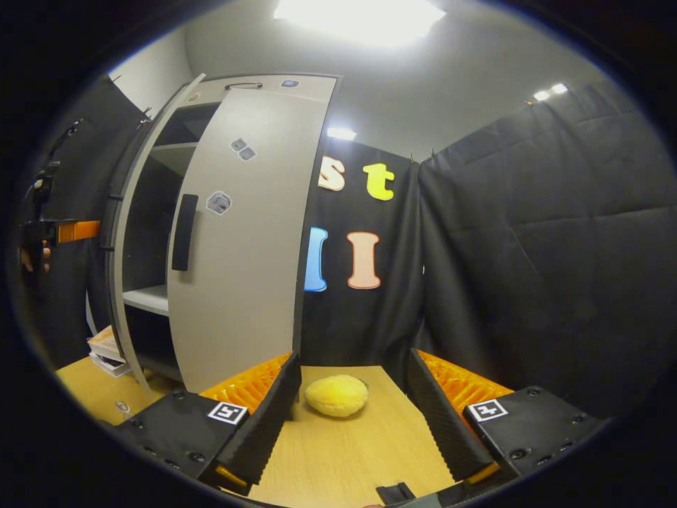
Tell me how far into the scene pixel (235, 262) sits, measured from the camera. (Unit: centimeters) Approximately 37.6 cm.
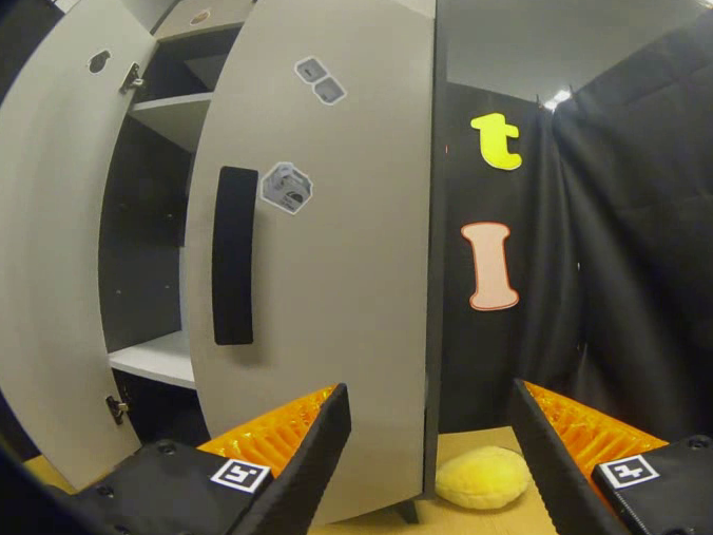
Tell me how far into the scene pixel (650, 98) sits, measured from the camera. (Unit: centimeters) Approximately 55.0 cm.
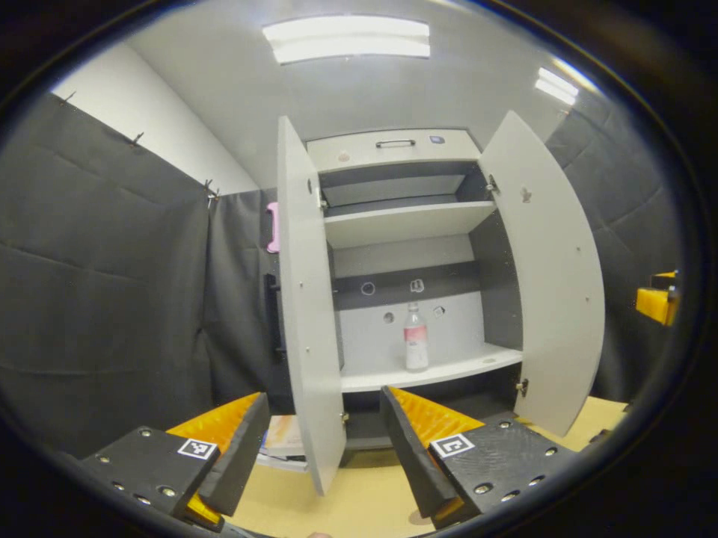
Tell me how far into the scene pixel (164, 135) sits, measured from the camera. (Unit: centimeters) Approximately 109.7 cm.
